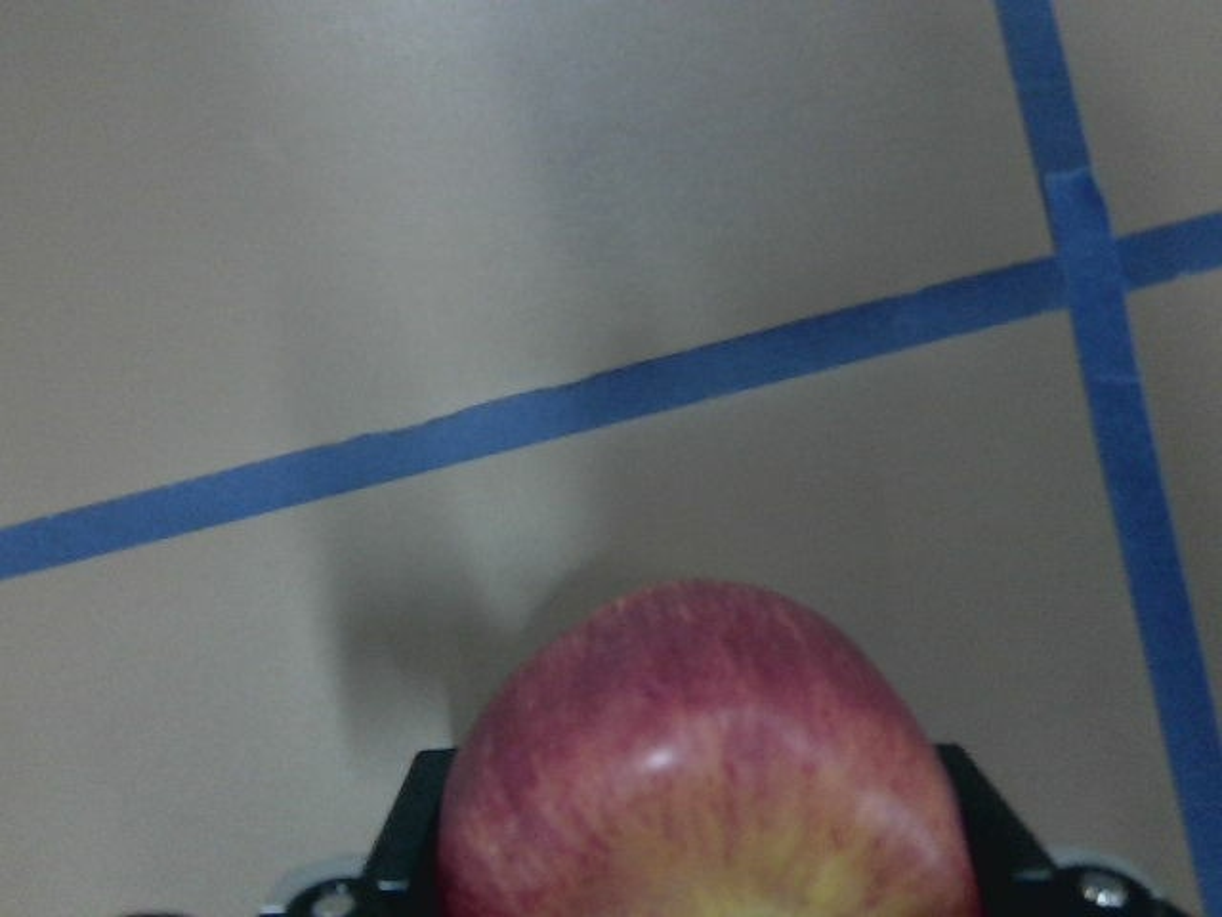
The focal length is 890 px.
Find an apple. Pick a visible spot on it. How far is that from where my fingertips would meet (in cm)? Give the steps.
Where the fingertips would meet: at (684, 779), depth ≈ 16.0 cm
Apple: at (701, 755), depth ≈ 11.8 cm
Forward = object depth - fingertip depth = 11.8 - 16.0 = -4.2 cm
Right of the fingertips ≈ -0.1 cm
Down from the fingertips ≈ -1.8 cm
Straight-line distance = √(forward² + right² + down²) = √((-4.2)² + (-0.1)² + (-1.8)²) = 4.6 cm
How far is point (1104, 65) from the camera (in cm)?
16.3
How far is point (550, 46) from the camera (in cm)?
16.8
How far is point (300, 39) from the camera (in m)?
0.170
